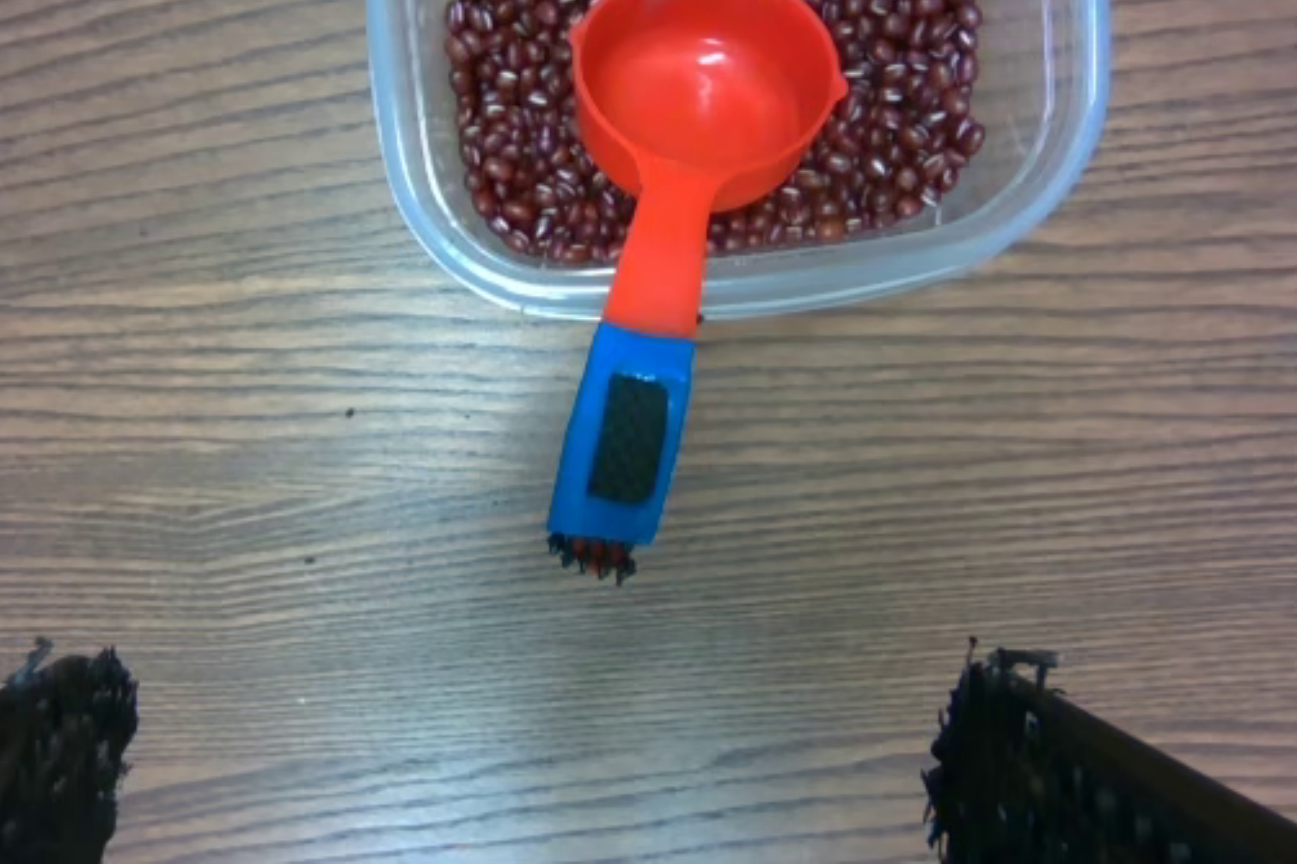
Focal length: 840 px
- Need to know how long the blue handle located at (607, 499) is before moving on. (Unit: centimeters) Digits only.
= 4.3
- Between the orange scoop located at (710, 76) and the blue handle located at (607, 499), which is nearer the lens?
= blue handle
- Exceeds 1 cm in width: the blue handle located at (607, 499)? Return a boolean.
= True
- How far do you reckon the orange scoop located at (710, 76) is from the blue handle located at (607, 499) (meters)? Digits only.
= 0.125
